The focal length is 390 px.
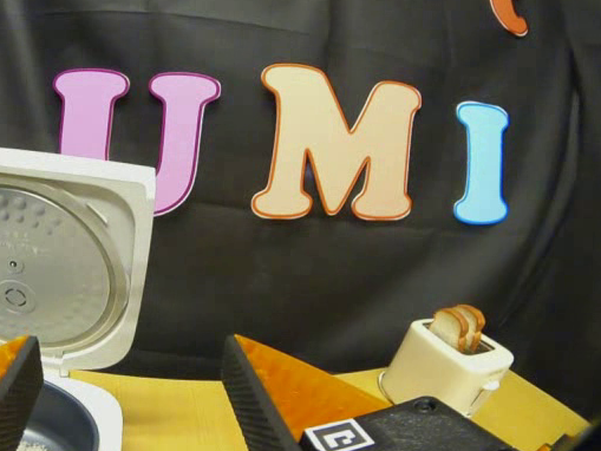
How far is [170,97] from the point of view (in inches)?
22.62

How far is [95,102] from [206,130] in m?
0.211

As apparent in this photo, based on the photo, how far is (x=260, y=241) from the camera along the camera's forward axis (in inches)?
26.34

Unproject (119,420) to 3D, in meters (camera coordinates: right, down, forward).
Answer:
(-0.140, 0.215, 0.282)

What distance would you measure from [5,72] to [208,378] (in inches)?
31.62

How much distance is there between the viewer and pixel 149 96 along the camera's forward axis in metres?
0.574

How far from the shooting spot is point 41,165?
20.7 cm

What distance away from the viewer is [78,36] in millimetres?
517

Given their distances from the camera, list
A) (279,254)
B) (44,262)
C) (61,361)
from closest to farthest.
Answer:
(44,262) < (61,361) < (279,254)

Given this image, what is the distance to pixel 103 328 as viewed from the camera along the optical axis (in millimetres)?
288

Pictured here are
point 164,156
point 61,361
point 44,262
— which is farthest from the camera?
point 164,156

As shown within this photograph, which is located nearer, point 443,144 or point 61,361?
point 61,361

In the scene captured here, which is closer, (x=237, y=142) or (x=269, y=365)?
(x=269, y=365)

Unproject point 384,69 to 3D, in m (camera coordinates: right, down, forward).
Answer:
(0.186, -0.319, 0.665)

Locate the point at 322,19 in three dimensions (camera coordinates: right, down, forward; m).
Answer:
(0.078, -0.420, 0.617)

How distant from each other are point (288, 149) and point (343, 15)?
0.323m

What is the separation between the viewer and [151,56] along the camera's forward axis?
1.825ft

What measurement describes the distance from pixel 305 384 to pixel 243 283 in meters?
0.575

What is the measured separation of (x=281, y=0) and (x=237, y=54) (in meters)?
0.161

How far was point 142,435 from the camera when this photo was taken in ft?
1.395

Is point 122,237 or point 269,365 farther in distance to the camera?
point 122,237

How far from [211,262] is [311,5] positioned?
57.3 centimetres

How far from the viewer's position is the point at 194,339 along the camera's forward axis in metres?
0.681
